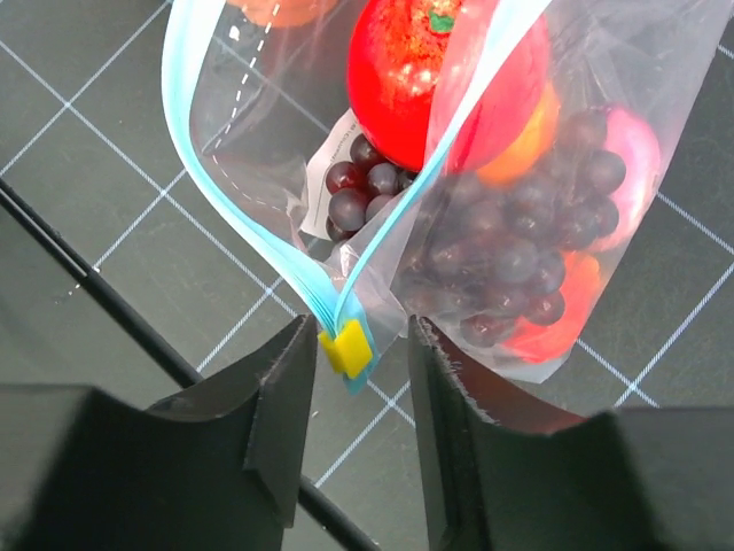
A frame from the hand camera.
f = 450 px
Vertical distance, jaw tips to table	0.14 m
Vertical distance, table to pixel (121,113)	0.00 m
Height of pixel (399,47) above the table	0.15 m
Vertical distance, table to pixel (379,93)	0.14 m
